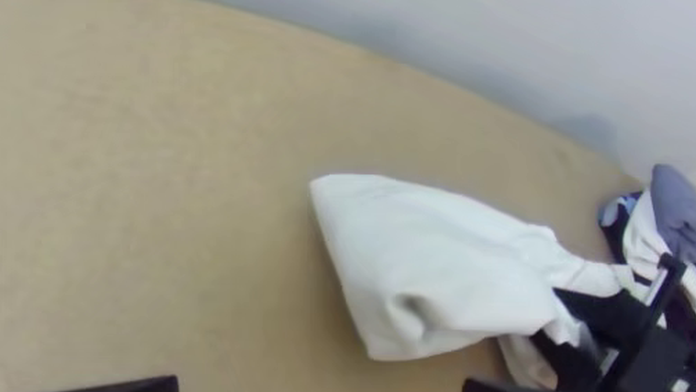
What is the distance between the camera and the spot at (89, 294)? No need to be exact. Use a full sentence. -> The z-distance from the camera to the spot at (89, 294) is 0.26 m.
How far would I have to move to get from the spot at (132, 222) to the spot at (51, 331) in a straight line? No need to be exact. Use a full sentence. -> As the crow flies, the spot at (132, 222) to the spot at (51, 331) is 0.09 m.
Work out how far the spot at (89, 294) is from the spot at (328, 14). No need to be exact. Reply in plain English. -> Straight-line distance, the spot at (89, 294) to the spot at (328, 14): 0.38 m.
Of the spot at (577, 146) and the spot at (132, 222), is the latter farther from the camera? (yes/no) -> no
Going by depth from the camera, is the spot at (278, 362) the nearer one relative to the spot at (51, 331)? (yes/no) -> no
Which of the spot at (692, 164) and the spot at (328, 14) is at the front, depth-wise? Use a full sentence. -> In this photo, of the spot at (692, 164) and the spot at (328, 14), the one closer to the camera is the spot at (328, 14).
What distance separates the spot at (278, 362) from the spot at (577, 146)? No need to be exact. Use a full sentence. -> Measured in 3D, the distance from the spot at (278, 362) to the spot at (577, 146) is 0.59 m.
